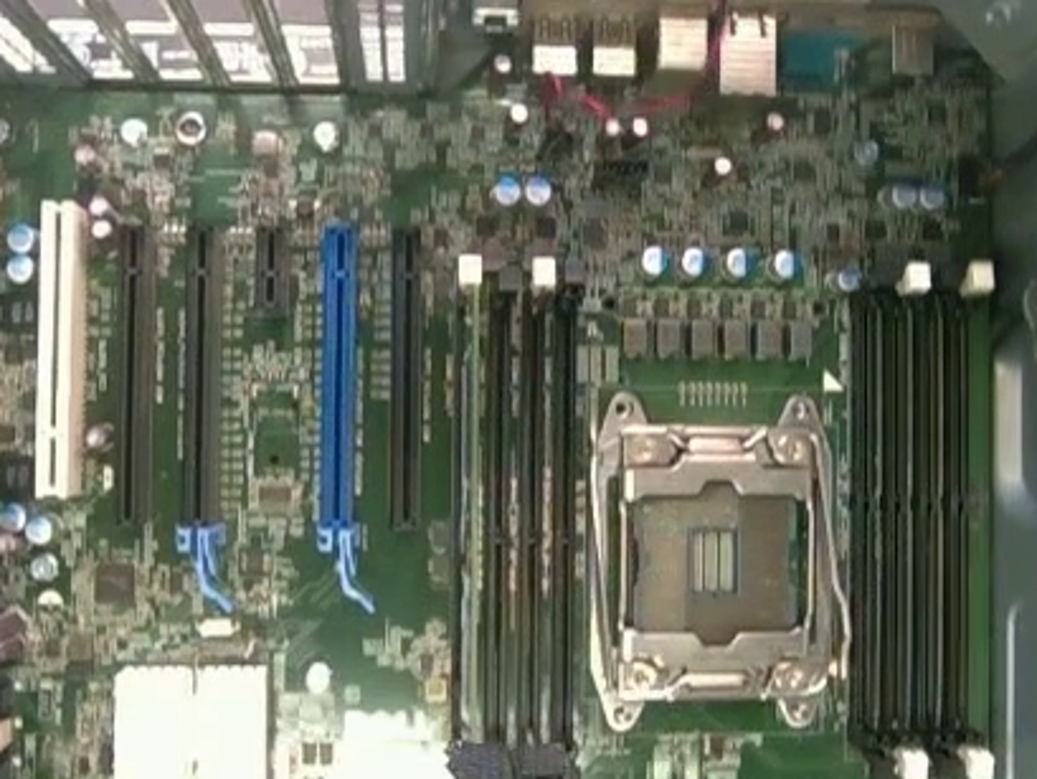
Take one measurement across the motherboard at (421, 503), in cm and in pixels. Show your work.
True size ≈ 30.4 cm
Edges: (0, 514), (986, 489)
Size in the image = √((986 − 0)² + (514 − 489)²) = 986 px
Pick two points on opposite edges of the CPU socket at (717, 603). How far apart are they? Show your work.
True size ≈ 8.3 cm
Edges: (712, 427), (720, 698)
Size in the image = √((720 − 712)² + (698 − 427)²) = 271 px
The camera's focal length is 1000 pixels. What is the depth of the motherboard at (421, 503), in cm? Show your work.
Depth = focal length × true size / size in the image = 1000 × 30.4 / 986 = 30.8 cm
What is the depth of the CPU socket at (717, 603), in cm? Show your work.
Depth = focal length × true size / size in the image = 1000 × 8.3 / 271 = 30.6 cm
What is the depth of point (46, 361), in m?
0.288
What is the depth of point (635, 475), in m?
0.304
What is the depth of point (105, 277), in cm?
30.4
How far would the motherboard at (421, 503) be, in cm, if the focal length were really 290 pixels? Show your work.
Depth = focal length × true size / size in the image = 290 × 30.4 / 986 = 8.9 cm
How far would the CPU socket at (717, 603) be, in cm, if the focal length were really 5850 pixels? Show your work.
Depth = focal length × true size / size in the image = 5850 × 8.3 / 271 = 179.2 cm
